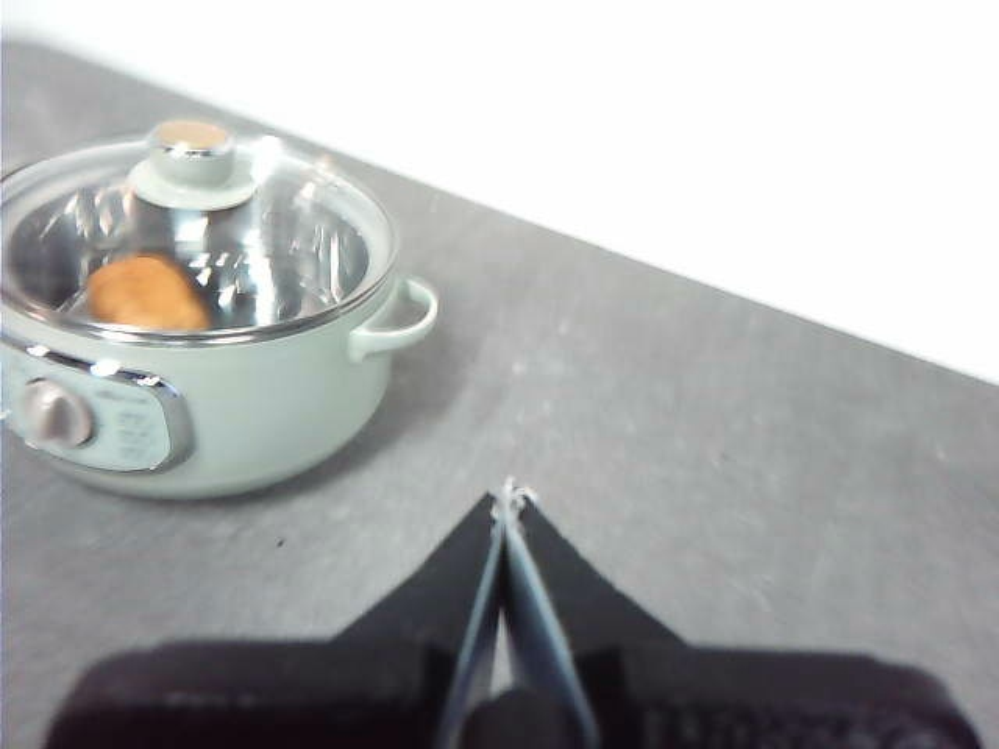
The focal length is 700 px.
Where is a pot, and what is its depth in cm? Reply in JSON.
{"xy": [202, 389], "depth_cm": 36.7}
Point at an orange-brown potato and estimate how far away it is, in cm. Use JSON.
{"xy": [145, 292], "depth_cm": 42.2}
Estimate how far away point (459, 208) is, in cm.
80.2
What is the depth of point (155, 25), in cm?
85.1
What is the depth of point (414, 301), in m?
0.45
